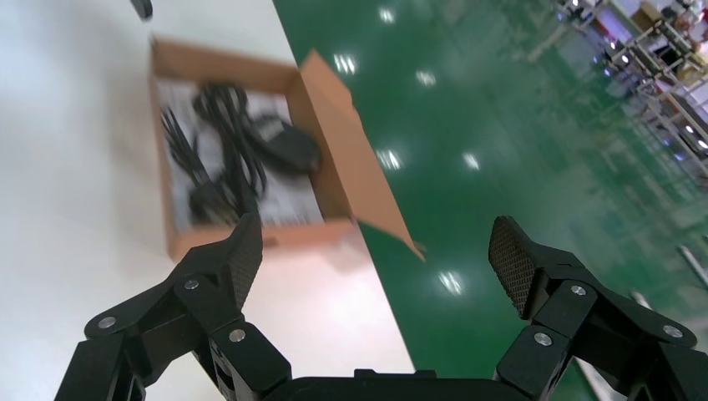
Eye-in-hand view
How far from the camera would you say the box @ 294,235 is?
Around 35.0 centimeters.
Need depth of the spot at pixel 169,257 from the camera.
Looks like 33.0 centimeters.
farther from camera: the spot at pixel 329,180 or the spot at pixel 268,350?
I think the spot at pixel 329,180.
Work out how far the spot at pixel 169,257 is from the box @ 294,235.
The distance is about 11.4 centimeters.
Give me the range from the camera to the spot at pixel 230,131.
About 41.4 centimeters from the camera.
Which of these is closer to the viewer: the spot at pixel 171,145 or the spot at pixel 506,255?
I'd say the spot at pixel 506,255.
